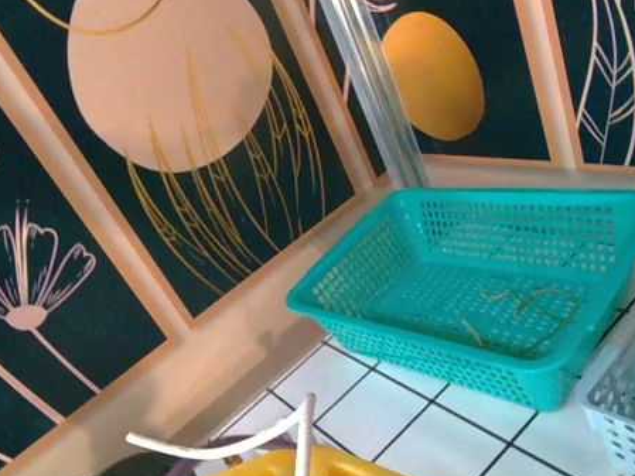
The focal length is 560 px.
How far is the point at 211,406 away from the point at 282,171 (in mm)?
346

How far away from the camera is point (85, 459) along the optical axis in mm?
681

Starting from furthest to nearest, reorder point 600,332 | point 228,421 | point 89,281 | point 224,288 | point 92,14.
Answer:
point 224,288 → point 228,421 → point 89,281 → point 92,14 → point 600,332

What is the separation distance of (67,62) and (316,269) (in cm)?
37.6

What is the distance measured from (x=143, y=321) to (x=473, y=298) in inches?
16.49

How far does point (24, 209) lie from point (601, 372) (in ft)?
1.924

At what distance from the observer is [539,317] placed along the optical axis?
2.085 ft

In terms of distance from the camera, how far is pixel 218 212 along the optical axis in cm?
73.6

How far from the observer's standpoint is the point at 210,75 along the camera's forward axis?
698 millimetres

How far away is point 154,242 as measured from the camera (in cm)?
69.2

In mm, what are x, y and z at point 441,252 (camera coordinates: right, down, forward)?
(175, 21, 799)

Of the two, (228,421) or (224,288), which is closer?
(228,421)

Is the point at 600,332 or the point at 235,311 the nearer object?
the point at 600,332

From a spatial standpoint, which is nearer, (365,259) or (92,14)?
(92,14)

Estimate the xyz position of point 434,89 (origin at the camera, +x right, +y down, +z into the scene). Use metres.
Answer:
(0.156, -0.197, 0.766)

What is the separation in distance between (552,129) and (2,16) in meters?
0.608

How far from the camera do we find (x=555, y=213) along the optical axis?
25.75 inches

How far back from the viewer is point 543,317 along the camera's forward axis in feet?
2.075

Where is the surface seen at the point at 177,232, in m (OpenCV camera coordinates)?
(-0.179, -0.007, 0.708)

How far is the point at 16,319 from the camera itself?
611mm

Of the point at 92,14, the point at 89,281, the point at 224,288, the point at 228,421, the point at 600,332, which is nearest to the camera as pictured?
the point at 600,332

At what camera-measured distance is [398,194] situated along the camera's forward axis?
0.797 meters

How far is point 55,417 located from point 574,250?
25.59 inches
